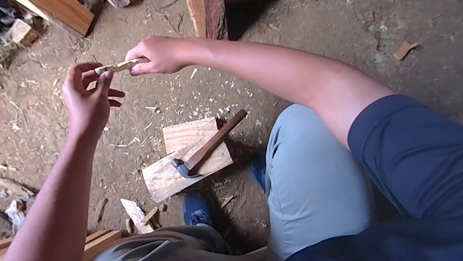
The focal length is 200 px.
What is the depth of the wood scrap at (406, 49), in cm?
74.2
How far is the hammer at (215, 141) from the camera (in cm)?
61.1
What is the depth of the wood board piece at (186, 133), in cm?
73.4
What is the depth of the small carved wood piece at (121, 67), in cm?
39.2
